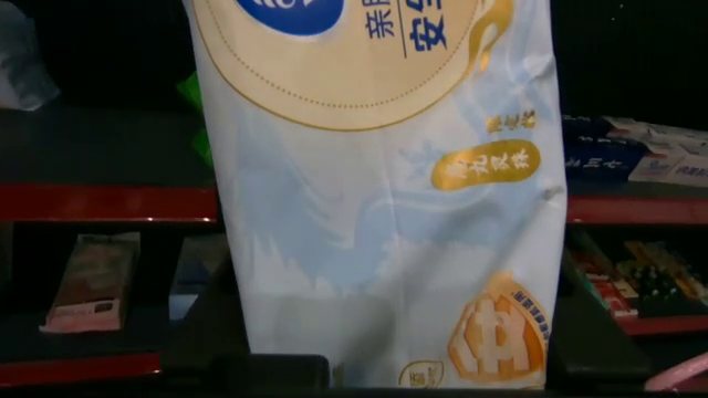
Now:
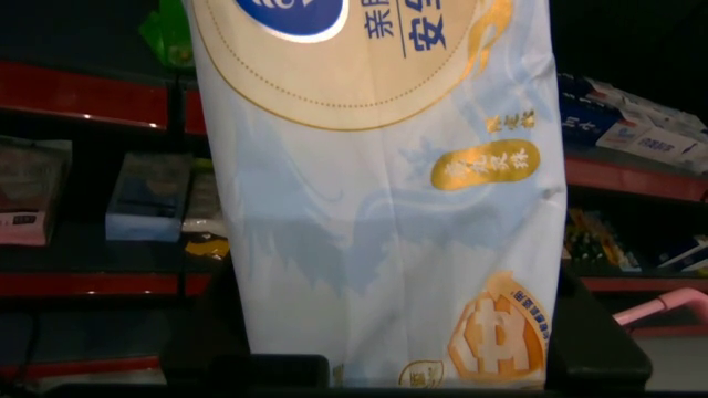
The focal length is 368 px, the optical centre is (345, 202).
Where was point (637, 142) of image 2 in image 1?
[674, 171]
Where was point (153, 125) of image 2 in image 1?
[206, 219]
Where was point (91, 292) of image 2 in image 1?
[156, 371]
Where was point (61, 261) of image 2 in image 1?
[133, 343]
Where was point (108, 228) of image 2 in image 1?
[172, 308]
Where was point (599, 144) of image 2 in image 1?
[631, 179]
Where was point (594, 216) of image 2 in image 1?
[658, 246]
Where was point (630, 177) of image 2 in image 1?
[674, 208]
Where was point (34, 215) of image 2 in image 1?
[111, 302]
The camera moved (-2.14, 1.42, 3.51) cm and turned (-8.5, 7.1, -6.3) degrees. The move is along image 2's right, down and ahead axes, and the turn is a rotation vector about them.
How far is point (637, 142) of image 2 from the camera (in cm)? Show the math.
Same point in image 1: (674, 171)
Lens distortion: too large to triangulate
Depth by eye ≈ 57.5 cm
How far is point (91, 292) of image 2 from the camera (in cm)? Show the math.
Same point in image 1: (156, 371)
Lens distortion: small
Without the rotation = (156, 371) rotated by (8.5, -7.1, 6.3) degrees = (91, 295)
Parallax in y = 295 − 292 = 3 px, too small to triangulate
Depth by eye ≈ 63.2 cm
